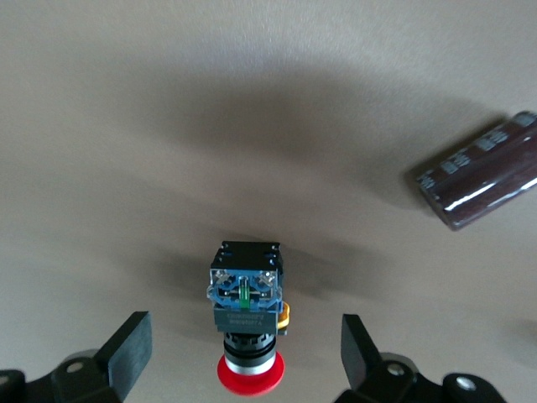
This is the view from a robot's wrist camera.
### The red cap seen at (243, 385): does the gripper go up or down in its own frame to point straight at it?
down

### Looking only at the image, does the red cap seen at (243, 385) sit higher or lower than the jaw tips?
lower

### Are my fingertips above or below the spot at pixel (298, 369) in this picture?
above

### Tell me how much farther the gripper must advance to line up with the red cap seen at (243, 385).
around 0.3 inches

